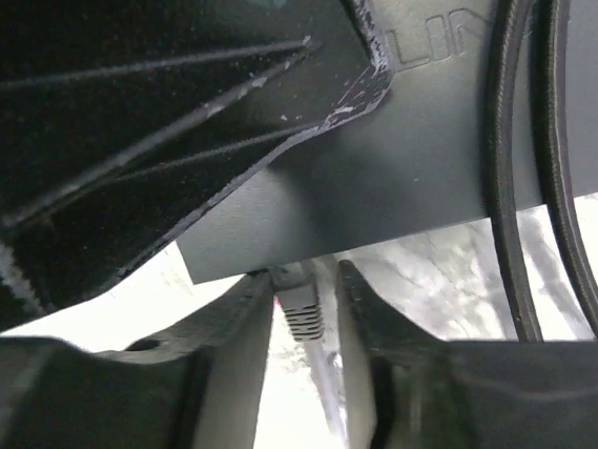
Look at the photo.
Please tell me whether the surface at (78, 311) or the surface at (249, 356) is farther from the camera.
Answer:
The surface at (78, 311).
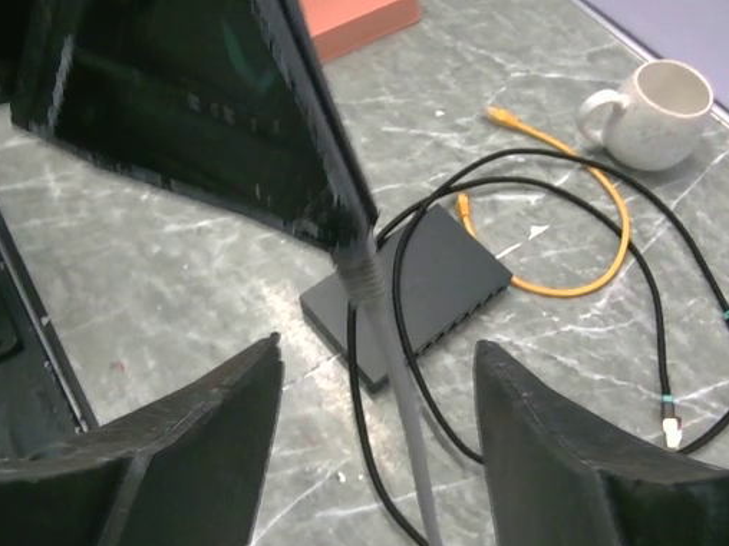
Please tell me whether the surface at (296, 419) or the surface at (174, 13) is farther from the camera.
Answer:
The surface at (296, 419).
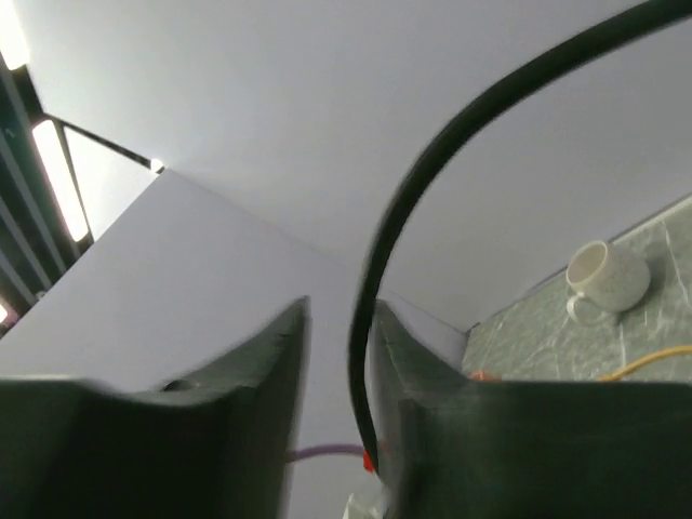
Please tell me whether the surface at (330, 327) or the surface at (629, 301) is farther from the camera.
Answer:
The surface at (330, 327).
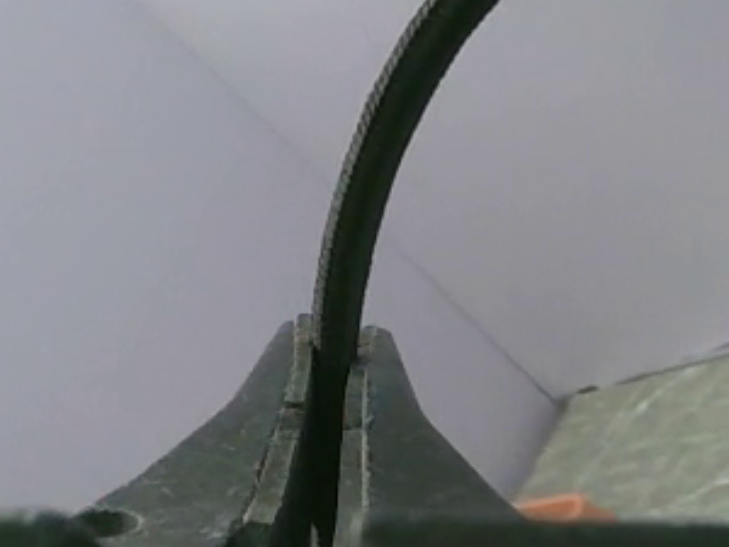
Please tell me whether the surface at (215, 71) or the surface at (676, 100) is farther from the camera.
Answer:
The surface at (215, 71).
